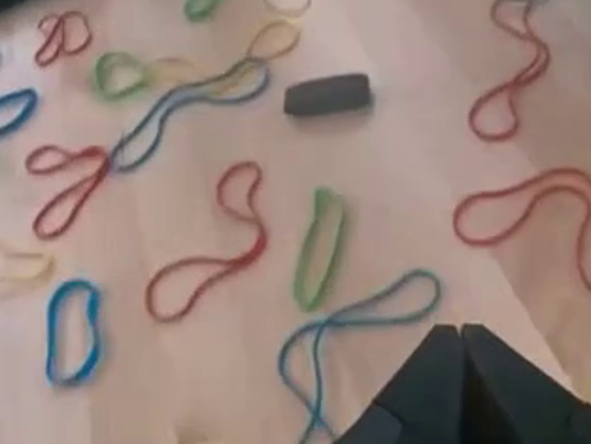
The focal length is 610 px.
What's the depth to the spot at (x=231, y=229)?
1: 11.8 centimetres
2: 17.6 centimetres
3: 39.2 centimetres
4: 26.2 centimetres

3

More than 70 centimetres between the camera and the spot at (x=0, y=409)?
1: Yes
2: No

2

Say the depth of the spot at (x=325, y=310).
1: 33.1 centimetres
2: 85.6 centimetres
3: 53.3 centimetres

1

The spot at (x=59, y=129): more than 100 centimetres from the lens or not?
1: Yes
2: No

2

